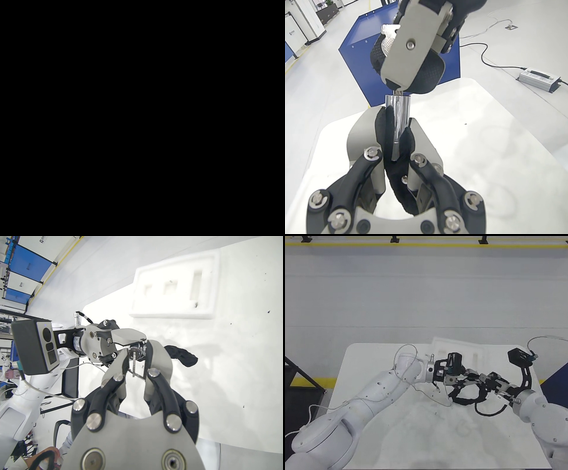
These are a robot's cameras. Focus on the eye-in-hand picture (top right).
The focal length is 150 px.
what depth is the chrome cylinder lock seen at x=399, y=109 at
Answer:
4.4 in
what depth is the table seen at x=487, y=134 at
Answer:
15.5 in
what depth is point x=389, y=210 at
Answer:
11.7 in
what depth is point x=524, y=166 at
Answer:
12.9 in
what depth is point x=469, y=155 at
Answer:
14.3 in
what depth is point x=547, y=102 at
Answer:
48.2 in
